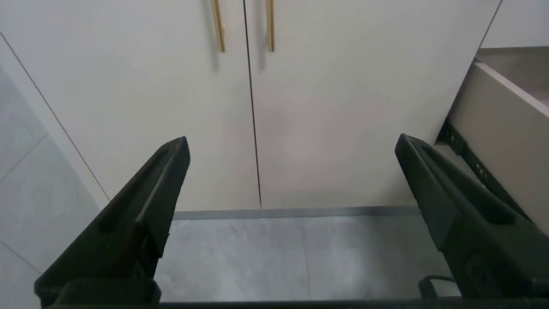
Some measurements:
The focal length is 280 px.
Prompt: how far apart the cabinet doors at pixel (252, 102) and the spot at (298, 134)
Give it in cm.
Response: 13

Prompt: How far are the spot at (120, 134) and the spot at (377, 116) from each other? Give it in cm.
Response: 55

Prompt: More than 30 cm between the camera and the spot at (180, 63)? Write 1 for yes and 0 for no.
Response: 1

